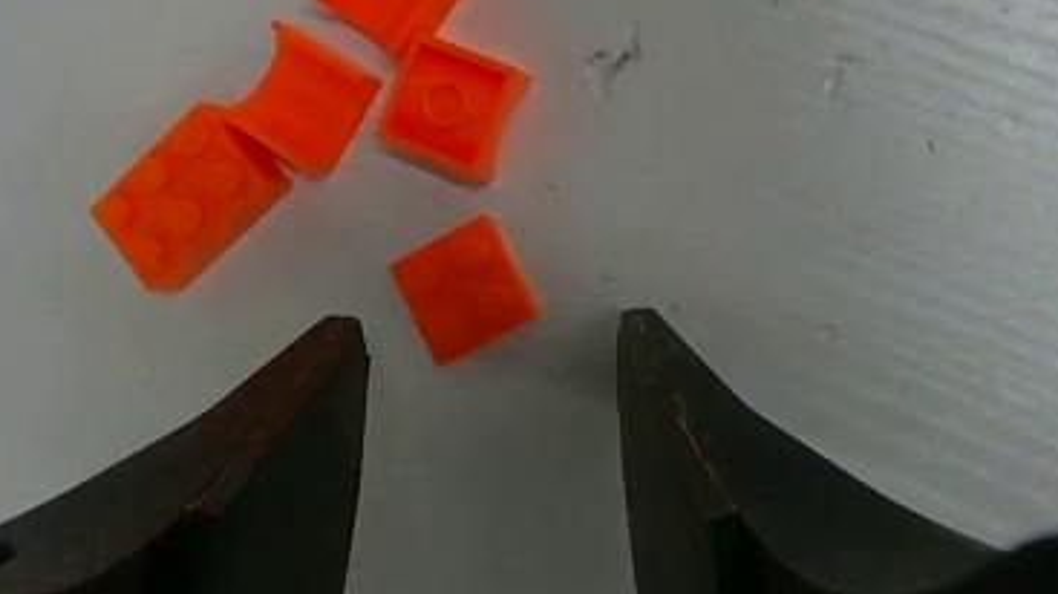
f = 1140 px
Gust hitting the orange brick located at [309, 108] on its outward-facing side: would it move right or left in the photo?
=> Right.
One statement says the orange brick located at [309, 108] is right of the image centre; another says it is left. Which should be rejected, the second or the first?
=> The first.
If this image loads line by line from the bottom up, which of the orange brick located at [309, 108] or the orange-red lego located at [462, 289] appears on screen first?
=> The orange-red lego.
